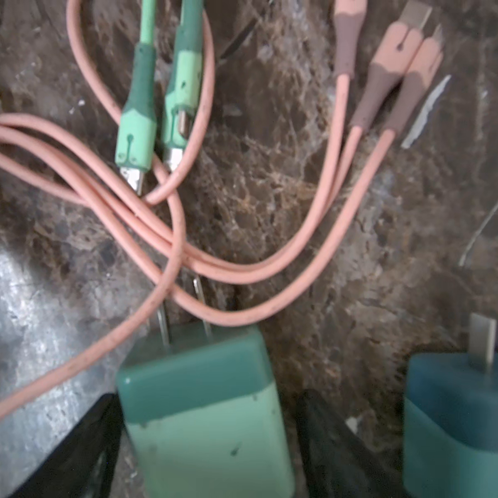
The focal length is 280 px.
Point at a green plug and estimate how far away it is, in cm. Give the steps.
Position in the image: (198, 388)
Edge pixels: (125, 429), (279, 398)
Apparent size = sqrt((279 - 125)^2 + (429 - 398)^2) = 157 px
Actual size: about 4.0 cm
Depth = focal length * actual size / apparent size = 280 * 4.0 / 157 = 7.1 cm
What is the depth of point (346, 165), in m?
0.089
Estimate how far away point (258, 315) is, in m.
0.082
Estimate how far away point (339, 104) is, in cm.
8.8
